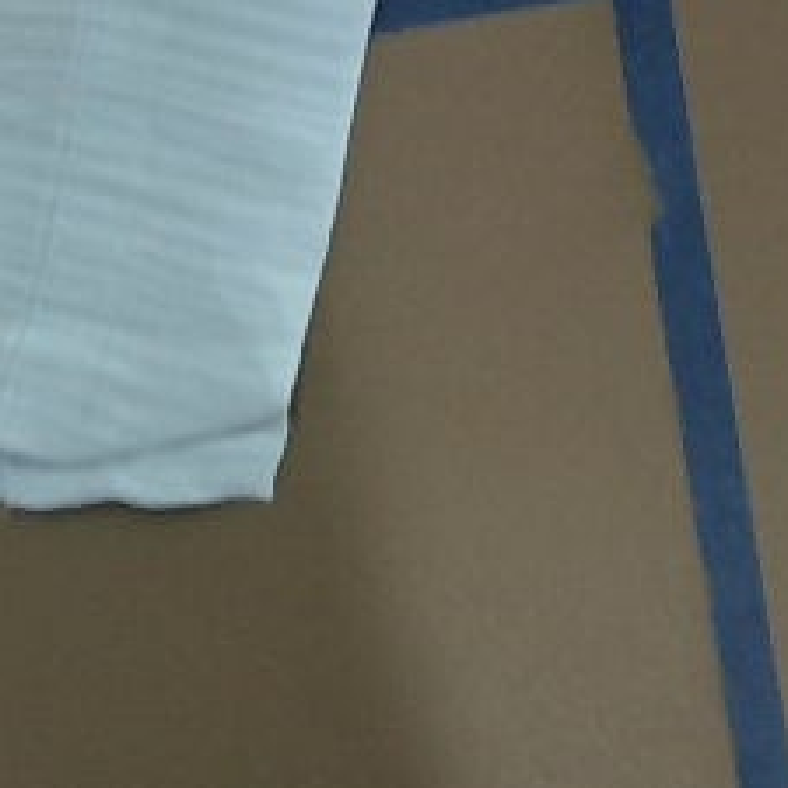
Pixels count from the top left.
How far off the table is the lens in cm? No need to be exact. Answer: 29 centimeters
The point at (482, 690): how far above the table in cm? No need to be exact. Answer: 0 centimeters
